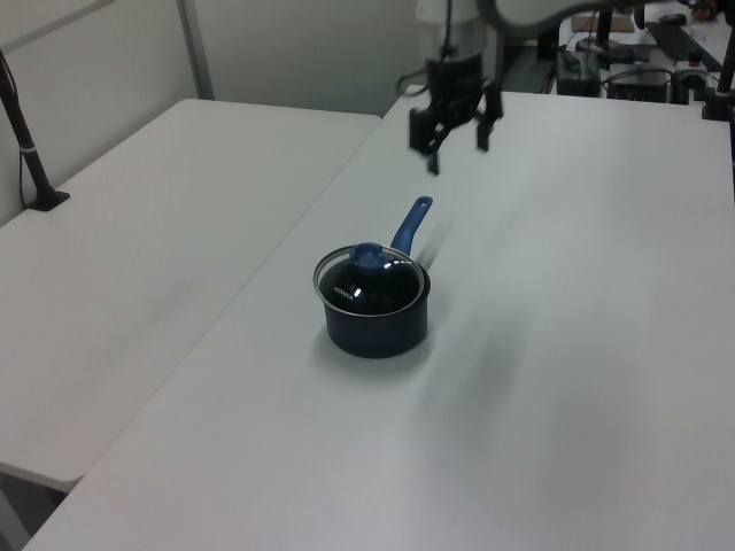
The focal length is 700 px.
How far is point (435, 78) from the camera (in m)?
0.913
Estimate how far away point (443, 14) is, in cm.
84.5
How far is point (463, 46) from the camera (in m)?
0.868
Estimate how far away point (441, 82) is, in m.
0.910
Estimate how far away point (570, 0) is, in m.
0.740
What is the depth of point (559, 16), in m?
0.755
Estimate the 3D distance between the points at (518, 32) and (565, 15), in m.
0.052
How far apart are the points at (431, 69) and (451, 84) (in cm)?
3.5
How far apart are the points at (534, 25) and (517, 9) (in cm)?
3.0
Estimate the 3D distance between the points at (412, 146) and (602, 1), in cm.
31.1
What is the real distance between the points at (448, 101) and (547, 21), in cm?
20.5
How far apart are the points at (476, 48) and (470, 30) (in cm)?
2.7
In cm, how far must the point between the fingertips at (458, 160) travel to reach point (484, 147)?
4.4
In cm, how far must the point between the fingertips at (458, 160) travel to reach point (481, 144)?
4.4
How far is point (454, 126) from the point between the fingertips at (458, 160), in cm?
6.6
